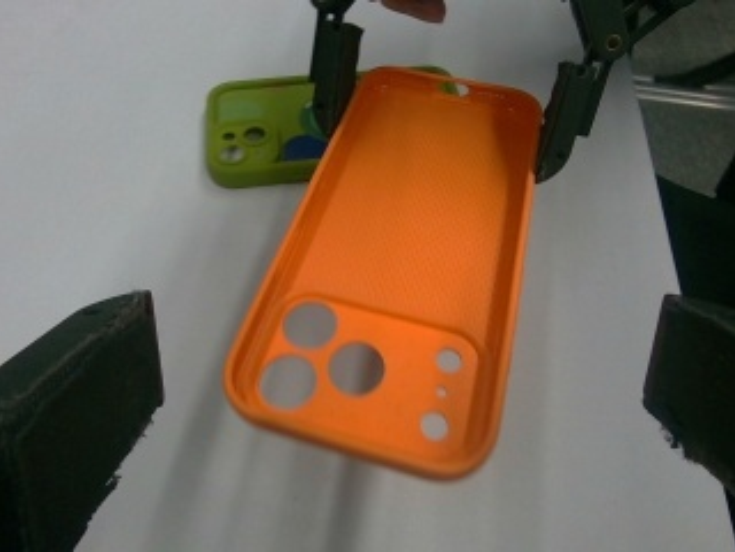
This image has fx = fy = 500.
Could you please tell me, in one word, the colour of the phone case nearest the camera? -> Orange.
Quick one: depth of point (x=194, y=123) in centimeters? Return JSON. -> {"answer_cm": 30.0}
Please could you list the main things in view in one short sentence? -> There are two phone cases, a pale tabletop, dark gripper jaws at the sides and black jointed gripper parts at the top.
Depth to point (x=623, y=201), please. Answer in centimeters. Return JSON. -> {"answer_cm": 28.4}
Straight-line distance, point (x=292, y=187) to the green case at pixel (x=253, y=143) in centimeters? Return JSON. -> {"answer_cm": 3.3}
From the camera's point of view, is point (x=175, y=380) or the green case at pixel (x=253, y=143) farther away? Return JSON. -> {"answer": "green case at pixel (x=253, y=143)"}
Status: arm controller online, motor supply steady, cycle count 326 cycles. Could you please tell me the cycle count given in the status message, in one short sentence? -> The cycle count is 326 cycles.
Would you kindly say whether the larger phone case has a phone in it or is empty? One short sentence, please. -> The larger phone case is empty.
